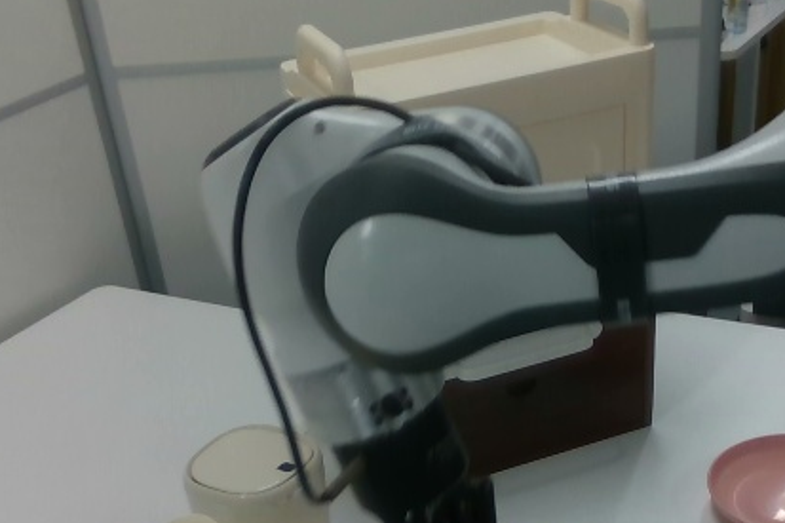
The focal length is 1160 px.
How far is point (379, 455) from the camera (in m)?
0.669
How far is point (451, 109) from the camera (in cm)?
61.9
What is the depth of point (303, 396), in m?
0.663
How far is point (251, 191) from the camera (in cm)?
60.6
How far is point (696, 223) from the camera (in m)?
0.500
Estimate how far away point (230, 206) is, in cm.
61.4
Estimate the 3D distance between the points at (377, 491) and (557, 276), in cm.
21.6
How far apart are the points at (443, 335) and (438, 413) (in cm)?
15.3
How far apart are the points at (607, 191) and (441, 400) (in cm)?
22.0
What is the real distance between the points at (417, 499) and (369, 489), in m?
0.029
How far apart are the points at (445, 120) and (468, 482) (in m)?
0.255
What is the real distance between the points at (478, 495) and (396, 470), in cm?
10.3
